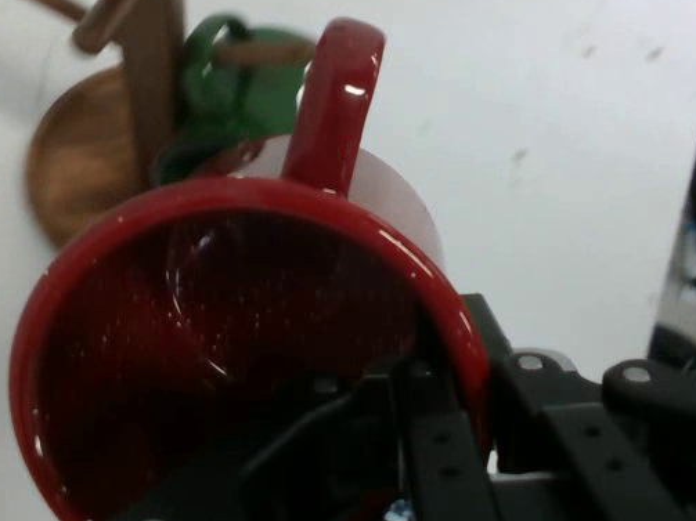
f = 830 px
Prompt: Does the photo show a red mug?
Response: yes

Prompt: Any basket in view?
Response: no

